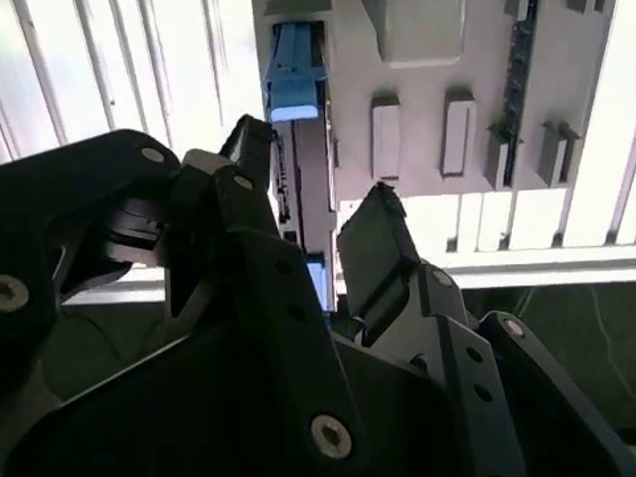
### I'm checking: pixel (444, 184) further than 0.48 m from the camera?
nope

